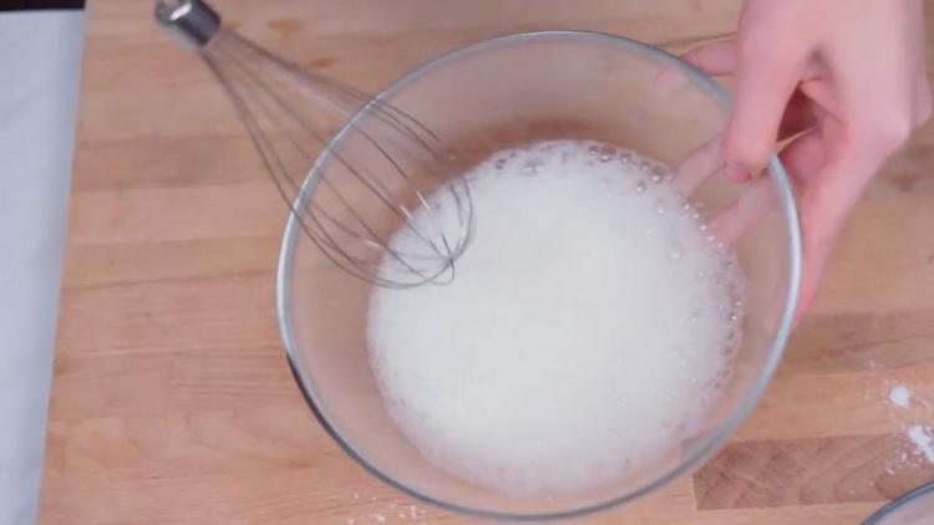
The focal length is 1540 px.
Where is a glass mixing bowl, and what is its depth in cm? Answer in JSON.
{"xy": [480, 128], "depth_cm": 67.7}
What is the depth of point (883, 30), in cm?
57.1
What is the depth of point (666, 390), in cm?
61.9
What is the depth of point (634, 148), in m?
0.666
